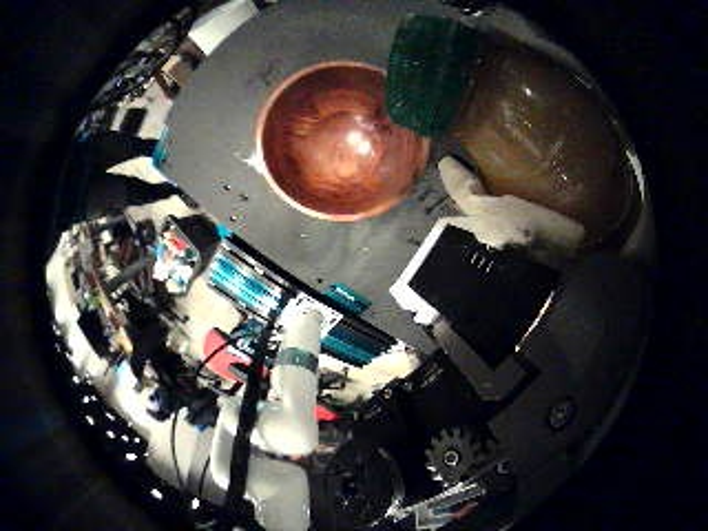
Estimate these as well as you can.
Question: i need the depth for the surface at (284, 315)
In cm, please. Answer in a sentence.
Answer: From where the picture was taken, the surface at (284, 315) is about 47.2cm away.

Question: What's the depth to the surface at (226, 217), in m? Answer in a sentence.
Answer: Seen from the camera, the surface at (226, 217) lies at a depth of 0.266m.

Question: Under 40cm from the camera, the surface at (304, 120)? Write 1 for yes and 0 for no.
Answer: 1

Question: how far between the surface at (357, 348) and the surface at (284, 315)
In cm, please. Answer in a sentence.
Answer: The actual distance between the surface at (357, 348) and the surface at (284, 315) is close to 28.0cm.

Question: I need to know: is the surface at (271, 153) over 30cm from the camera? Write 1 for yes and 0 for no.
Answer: 0

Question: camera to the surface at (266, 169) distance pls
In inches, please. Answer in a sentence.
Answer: The depth of the surface at (266, 169) is 6.4in.

